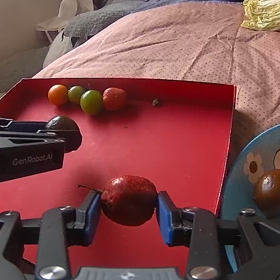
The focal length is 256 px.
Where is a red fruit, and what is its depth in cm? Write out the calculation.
Location: (128, 200)
Endpoints: (125, 225), (131, 175)
Apparent size = √((131 - 125)² + (225 - 175)²) = 50 px
Actual size ≈ 2.7 cm
Distance from the camera = focal length · actual size / apparent size = 256 · 2.7 / 50 = 13.8 cm
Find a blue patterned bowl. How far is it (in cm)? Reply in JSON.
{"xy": [239, 183], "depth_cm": 19.8}
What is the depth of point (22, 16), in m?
1.191
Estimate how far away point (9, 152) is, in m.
0.126
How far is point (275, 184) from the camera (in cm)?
17.3
